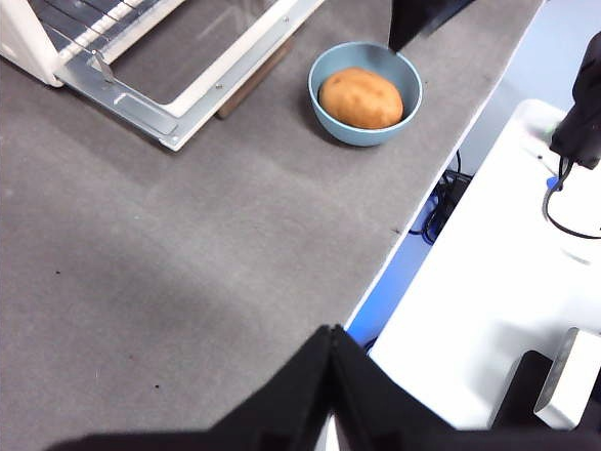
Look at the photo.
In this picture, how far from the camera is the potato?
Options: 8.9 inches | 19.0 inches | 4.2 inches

19.0 inches

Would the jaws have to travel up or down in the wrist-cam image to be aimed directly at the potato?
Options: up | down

up

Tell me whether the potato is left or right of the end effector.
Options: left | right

right

